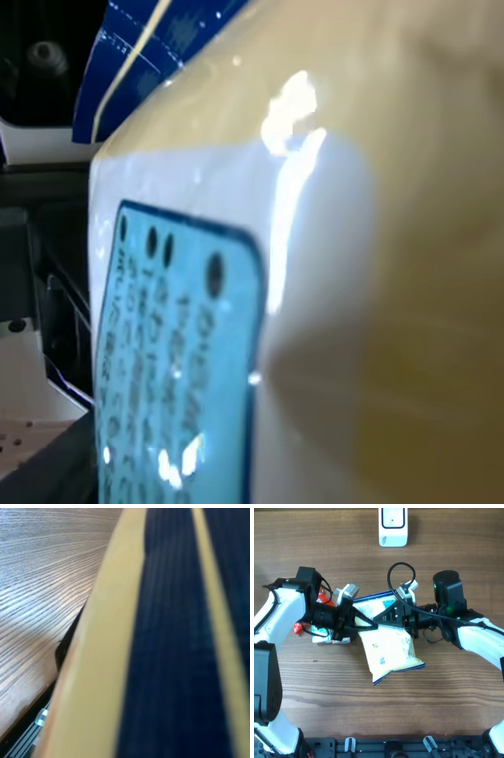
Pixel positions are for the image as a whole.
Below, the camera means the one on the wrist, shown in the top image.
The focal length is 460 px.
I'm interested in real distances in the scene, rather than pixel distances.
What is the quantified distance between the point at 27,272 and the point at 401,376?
0.116 m

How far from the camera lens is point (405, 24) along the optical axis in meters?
0.048

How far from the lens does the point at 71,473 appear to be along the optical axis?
67 millimetres

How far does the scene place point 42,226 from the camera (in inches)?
4.46

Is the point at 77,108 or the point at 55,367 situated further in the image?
the point at 55,367

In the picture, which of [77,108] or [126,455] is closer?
[126,455]

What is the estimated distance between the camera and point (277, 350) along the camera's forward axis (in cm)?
4.9

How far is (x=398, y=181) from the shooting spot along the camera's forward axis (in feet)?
0.152

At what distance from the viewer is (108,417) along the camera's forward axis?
2.83 inches

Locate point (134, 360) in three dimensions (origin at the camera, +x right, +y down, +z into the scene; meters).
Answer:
(-0.017, 0.016, 0.067)

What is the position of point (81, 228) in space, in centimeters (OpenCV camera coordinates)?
(-4.4, -0.6, 11.6)

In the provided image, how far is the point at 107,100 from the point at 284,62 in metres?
0.058

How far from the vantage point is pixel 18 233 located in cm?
11.8

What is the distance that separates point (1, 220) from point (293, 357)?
3.83 inches

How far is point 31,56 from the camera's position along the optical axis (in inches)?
3.93

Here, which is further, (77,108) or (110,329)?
(77,108)
